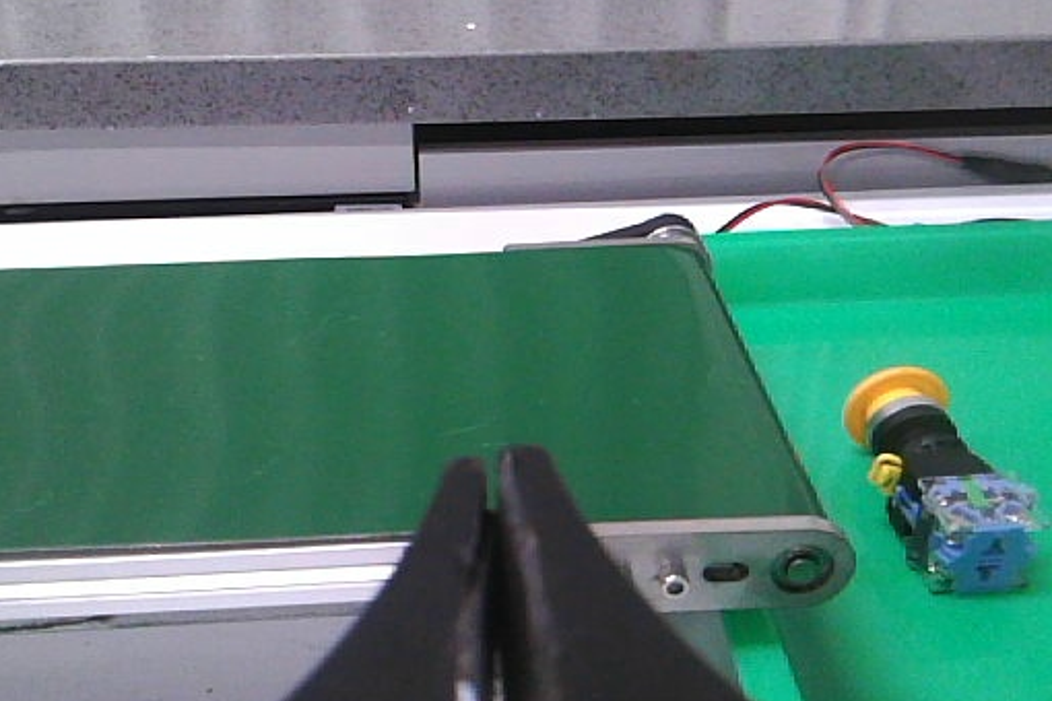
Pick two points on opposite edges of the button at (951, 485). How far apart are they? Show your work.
True span ≈ 8.1 cm
Endpoints: (897, 368), (1000, 591)
Apparent span = sqrt((1000 - 897)^2 + (591 - 368)^2) = 246 px
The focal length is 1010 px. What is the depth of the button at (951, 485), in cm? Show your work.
Distance = focal length * true span / apparent span = 1010 * 8.1 / 246 = 33.3 cm
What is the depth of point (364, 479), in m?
0.279
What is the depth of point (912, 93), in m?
0.546
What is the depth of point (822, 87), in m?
0.541
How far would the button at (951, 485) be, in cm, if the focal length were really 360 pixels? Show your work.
Distance = focal length * true span / apparent span = 360 * 8.1 / 246 = 11.9 cm
